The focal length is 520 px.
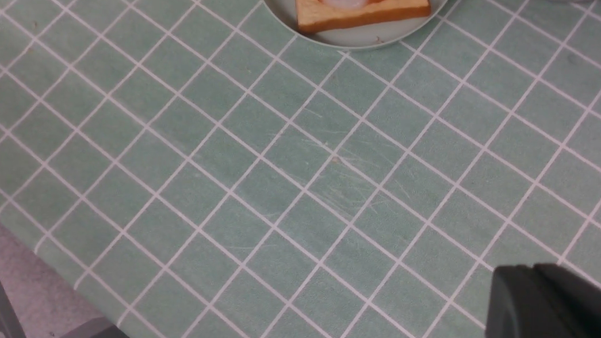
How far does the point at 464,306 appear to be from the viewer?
0.394 m

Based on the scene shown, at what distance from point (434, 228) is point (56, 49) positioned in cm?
38.0

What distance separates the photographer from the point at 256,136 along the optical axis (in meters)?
0.454

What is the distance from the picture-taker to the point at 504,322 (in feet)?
0.302

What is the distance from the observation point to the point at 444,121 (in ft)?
1.445

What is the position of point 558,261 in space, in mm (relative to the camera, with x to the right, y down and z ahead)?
(200, 72, 397)

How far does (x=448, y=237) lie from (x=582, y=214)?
0.107m

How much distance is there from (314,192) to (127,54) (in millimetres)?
219

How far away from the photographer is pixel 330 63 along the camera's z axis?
0.467 metres

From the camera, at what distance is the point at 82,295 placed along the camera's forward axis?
0.428 meters

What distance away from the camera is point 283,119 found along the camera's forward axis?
0.456 metres

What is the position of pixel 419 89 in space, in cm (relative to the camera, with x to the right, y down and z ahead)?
(10.3, -6.9, 45.1)

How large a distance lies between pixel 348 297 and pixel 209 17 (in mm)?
285

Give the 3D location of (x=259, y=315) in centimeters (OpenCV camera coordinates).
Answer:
(-3.2, 11.5, 40.8)

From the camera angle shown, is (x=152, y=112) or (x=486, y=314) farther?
(x=152, y=112)

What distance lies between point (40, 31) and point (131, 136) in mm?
147

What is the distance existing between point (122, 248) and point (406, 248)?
23.2 cm

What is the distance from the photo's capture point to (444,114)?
442 mm

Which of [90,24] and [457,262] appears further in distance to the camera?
[90,24]

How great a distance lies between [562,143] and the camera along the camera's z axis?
16.71 inches

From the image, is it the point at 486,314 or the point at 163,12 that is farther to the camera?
the point at 163,12
